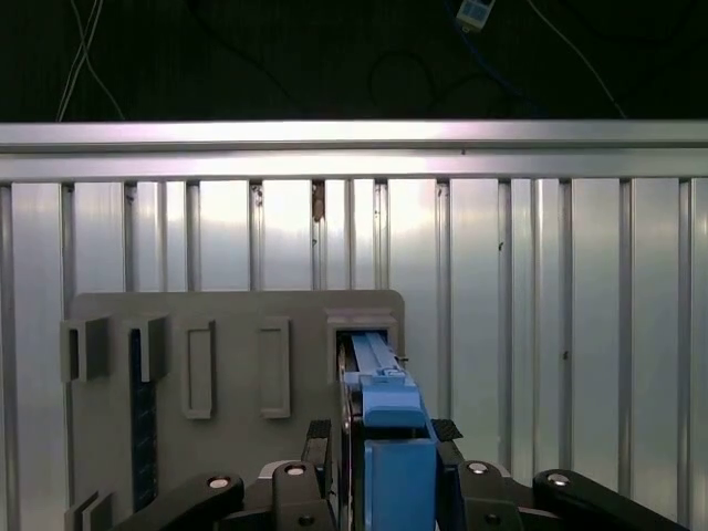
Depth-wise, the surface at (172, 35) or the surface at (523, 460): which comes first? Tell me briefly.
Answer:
The surface at (523, 460), by the look of it.
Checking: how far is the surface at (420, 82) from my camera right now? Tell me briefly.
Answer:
Estimated at 111.4 cm.
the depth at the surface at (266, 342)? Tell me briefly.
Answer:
The surface at (266, 342) sits about 26.5 cm away.
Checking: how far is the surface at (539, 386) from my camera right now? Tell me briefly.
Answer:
Around 28.4 cm.
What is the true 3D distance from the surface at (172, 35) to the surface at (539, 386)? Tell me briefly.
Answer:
That's roughly 121.3 cm.
